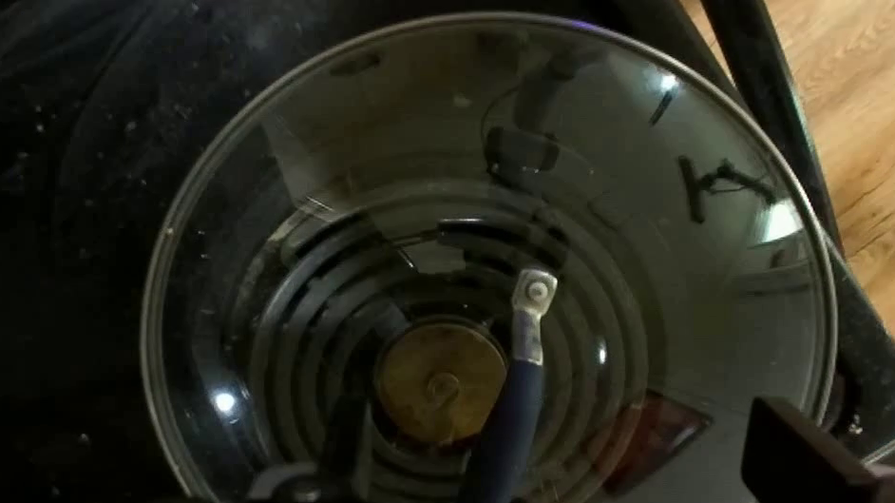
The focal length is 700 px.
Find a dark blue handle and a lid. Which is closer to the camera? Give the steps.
Dark blue handle: pixel (498, 462), depth: about 23.5 cm
Lid: pixel (485, 145), depth: about 28.9 cm
Compare the depths: 23.5 < 28.9
Closer to the camera: dark blue handle
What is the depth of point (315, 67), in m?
0.273
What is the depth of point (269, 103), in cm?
27.8
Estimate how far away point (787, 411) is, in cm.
14.8
